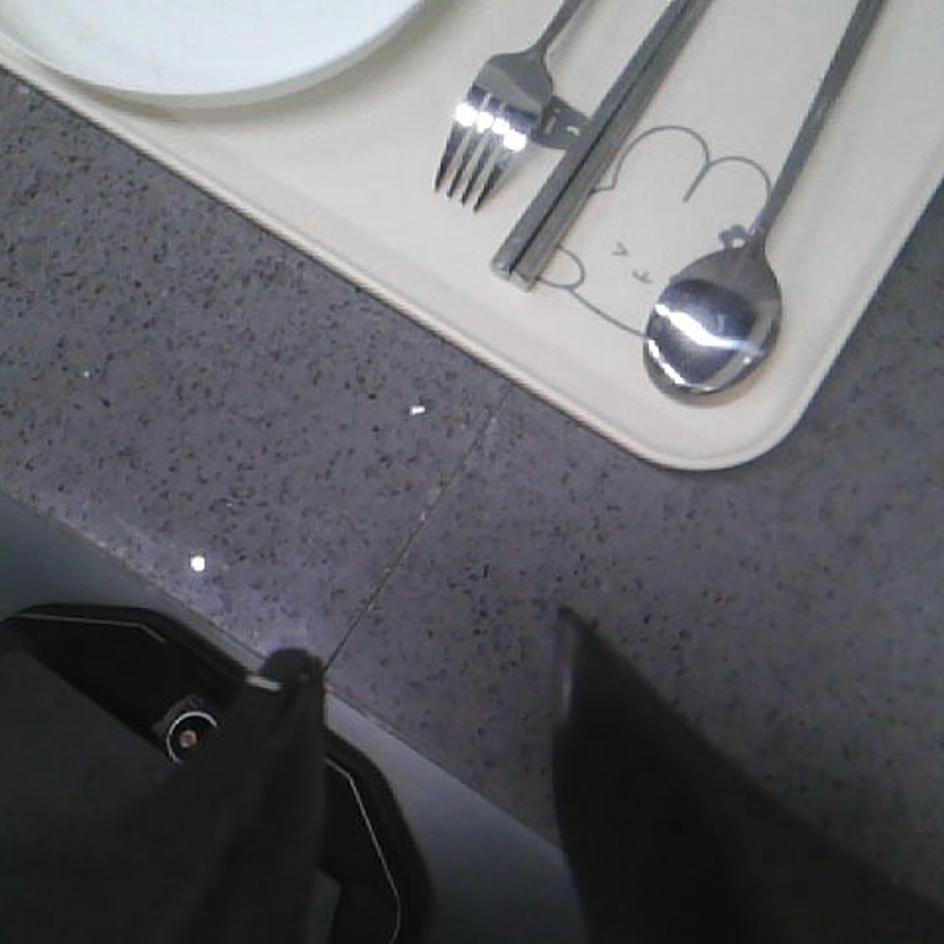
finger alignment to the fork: Right: 0.8 inches; up: 2.5 inches
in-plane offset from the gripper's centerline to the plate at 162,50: Left: 3.6 inches; up: 3.2 inches
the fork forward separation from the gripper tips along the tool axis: 9.2 inches
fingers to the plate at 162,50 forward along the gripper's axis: 9.8 inches
